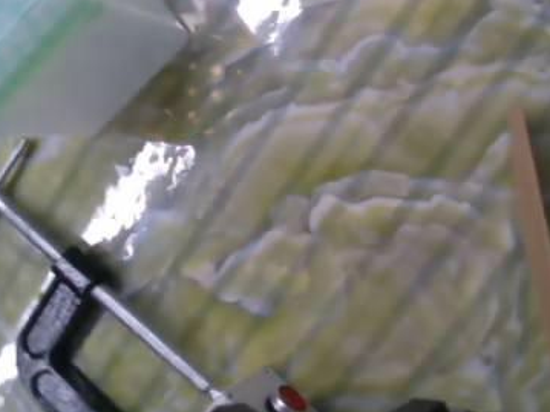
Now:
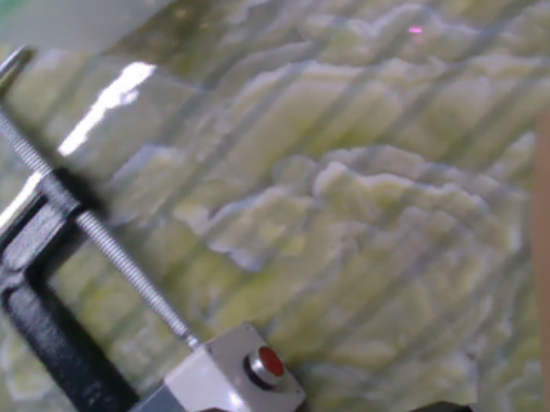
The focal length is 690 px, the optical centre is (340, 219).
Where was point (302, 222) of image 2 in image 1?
[303, 259]
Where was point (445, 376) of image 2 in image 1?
[465, 385]
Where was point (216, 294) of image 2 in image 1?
[233, 344]
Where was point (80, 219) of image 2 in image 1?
[95, 293]
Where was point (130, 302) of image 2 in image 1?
[153, 367]
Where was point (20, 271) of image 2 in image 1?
[45, 355]
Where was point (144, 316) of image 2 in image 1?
[168, 378]
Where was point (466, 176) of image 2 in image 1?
[451, 186]
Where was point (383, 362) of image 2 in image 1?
[403, 382]
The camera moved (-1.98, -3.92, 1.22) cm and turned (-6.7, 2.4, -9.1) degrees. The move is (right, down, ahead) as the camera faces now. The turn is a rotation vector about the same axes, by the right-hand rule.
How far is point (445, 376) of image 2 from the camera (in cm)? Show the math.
Match in image 1: (465, 385)
Lens distortion: small
Without the rotation = (465, 385) rotated by (6.7, -2.4, 9.1) degrees = (412, 316)
Parallax in y = 316 - 376 = -60 px
Pixels from centre = 316 - 219 = 97 px
Depth = (focal length × move down - pixels from centre × move ahead) / parallax = (690 × (-3.92) - 97 × 1.22) / (-60) = (-2704.8 - 118.34) / (-60) = -2823.14 / (-60) = 47.1 cm
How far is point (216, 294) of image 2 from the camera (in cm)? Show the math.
Match in image 1: (233, 344)
Lens distortion: small
Without the rotation = (233, 344) rotated by (6.7, -2.4, 9.1) degrees = (193, 242)
Parallax in y = 242 - 294 = -52 px
Pixels from centre = 242 - 219 = 23 px
Depth = (focal length × move down - pixels from centre × move ahead) / parallax = (690 × (-3.92) - 23 × 1.22) / (-52) = (-2704.8 - 28.06) / (-52) = -2732.86 / (-52) = 52.6 cm
